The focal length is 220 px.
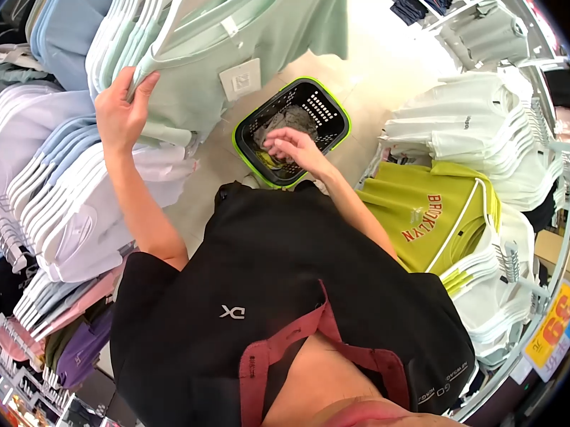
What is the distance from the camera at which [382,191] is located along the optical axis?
94.9 centimetres

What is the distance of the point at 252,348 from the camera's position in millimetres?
136

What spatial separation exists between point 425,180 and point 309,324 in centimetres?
84.7

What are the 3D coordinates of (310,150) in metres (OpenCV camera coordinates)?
(0.051, -0.125, 0.423)

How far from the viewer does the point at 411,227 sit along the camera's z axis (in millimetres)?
719

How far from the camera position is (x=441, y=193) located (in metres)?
0.665

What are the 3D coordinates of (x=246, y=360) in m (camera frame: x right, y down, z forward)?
(-0.025, 0.104, 0.128)

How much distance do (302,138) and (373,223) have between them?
0.728 ft

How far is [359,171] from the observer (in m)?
1.543

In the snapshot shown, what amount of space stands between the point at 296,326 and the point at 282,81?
1.747 m

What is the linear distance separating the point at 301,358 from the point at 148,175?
0.522 metres

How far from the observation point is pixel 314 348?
174mm

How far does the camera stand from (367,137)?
4.933 feet

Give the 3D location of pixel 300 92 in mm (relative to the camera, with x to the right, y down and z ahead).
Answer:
(106, -745, 1204)

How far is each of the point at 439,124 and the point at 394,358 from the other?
3.334 feet

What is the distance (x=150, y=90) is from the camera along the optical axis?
0.613ft

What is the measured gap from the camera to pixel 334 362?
16.2cm
